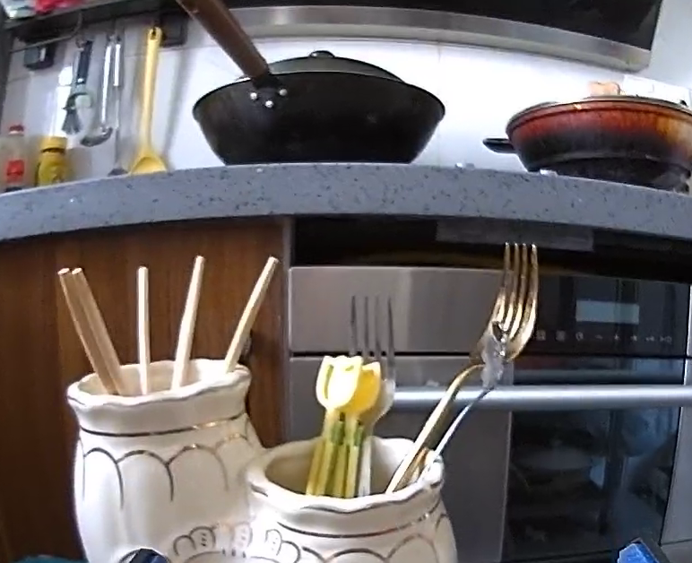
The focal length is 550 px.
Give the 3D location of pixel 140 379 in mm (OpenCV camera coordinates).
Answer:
(-104, 45, 260)

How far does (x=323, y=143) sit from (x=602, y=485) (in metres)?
0.52

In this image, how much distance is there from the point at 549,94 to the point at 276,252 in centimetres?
82.9

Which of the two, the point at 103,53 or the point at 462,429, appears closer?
the point at 462,429

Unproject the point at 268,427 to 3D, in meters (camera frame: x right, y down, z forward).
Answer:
(-0.069, 0.125, 0.467)

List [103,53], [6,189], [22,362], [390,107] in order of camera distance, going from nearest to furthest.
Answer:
[22,362] → [390,107] → [6,189] → [103,53]

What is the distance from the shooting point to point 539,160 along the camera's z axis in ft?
2.58

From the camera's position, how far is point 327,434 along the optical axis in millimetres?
248

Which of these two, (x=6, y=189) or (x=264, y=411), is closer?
(x=264, y=411)

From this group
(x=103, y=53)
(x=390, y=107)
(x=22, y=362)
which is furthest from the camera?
(x=103, y=53)

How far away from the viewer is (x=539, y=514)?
18.76 inches

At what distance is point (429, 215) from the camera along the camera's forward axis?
17.61 inches

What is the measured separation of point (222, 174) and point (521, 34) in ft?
2.68

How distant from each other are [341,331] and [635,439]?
0.31m

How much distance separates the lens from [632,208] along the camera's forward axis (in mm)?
451

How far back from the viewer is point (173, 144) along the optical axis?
1032mm

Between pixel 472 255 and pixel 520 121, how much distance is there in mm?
299

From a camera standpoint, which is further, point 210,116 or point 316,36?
point 316,36

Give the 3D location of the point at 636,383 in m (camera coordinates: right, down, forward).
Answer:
(0.283, 0.090, 0.478)

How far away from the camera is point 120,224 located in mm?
442

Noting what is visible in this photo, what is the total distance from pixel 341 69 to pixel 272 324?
35.2 centimetres

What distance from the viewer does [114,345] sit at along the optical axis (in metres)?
0.47

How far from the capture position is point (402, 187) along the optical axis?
17.55 inches
